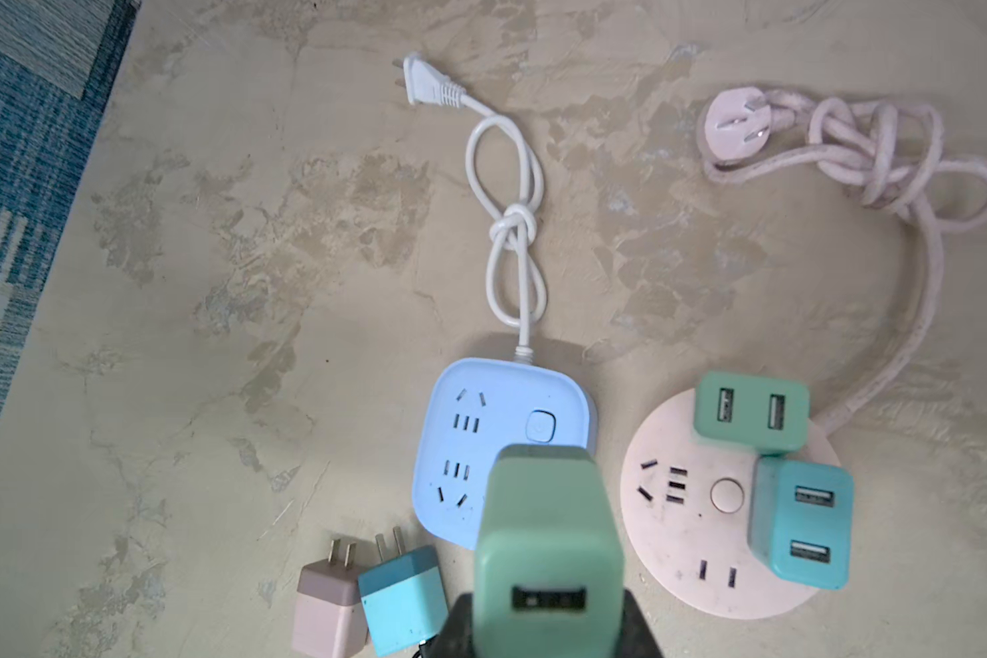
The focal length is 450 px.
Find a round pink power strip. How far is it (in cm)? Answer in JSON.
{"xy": [688, 478], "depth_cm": 21.6}
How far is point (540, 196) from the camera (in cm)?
29.2
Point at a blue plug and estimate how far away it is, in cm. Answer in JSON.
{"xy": [803, 495], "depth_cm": 16.3}
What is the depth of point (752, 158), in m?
0.26
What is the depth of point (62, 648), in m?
0.36
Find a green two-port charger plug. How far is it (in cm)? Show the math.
Location: (550, 553)
Opposite edges: (473, 594), (622, 601)
Size in pixels = √((622 − 473)² + (601 − 594)²) = 149 px
Real size ≈ 2.5 cm
Distance = focal length × real size / size in pixels = 450 × 2.5 / 149 = 7.6 cm
